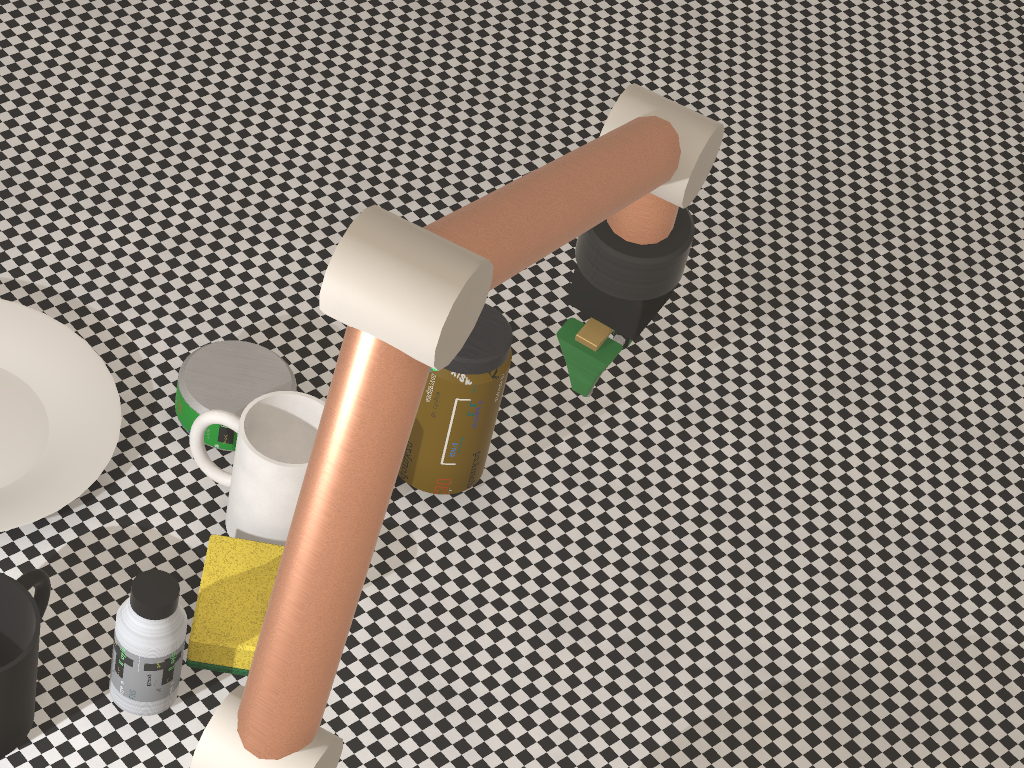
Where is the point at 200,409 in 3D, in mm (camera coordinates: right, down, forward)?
(-220, 18, 1723)

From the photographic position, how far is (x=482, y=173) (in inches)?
79.06

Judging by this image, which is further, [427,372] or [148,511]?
[148,511]

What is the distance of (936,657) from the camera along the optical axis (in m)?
1.728

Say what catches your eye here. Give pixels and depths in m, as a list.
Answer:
- mug [257,475]: 1.626 m

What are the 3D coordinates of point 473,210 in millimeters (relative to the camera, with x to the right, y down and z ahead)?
(-20, -89, 1253)

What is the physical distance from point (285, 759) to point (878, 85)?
42.53 inches

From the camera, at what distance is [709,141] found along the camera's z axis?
1538 mm

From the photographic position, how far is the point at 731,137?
82.69 inches

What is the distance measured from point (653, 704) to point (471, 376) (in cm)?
25.4

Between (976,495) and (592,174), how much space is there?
589 millimetres

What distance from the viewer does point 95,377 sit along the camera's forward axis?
68.77 inches

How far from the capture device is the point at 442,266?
115.8cm

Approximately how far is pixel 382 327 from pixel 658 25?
42.78 inches

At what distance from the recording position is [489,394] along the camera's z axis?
1682 mm

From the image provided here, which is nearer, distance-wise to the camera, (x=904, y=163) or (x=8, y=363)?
(x=8, y=363)

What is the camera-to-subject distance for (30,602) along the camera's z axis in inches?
59.31

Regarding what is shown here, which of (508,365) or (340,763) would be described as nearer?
(340,763)
